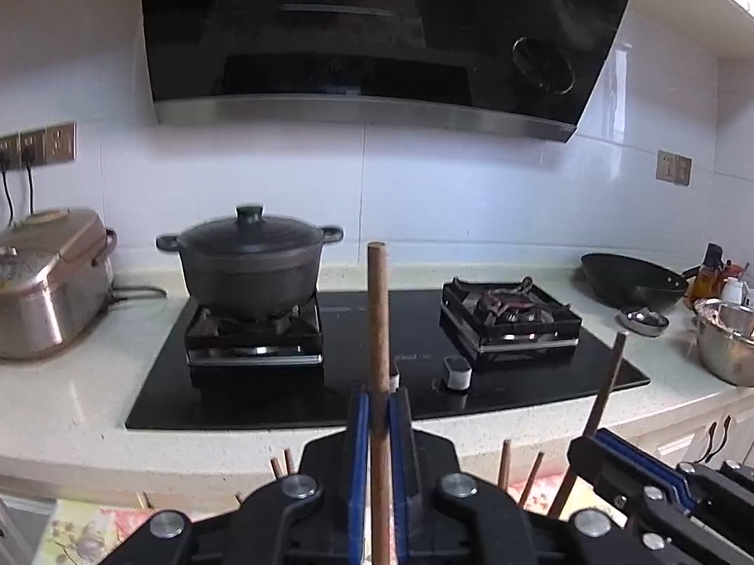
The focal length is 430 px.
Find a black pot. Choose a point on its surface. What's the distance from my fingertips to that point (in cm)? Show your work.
Where the fingertips would meet: at (378, 409), depth ~ 13.1 cm
Black pot: at (251, 265), depth ~ 57.3 cm
Forward = object depth - fingertip depth = 57.3 - 13.1 = 44.2 cm
Right of the fingertips ~ -17.6 cm
Down from the fingertips ~ -7.9 cm
Distance = sqrt(forward**2 + right**2 + down**2) = sqrt(44.2**2 + (-17.6)**2 + (-7.9)**2) = 48.2 cm
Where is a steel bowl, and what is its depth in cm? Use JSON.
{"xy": [745, 346], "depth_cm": 57.0}
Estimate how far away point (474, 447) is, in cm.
48.7
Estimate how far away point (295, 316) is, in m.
0.662
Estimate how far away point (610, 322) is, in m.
0.855
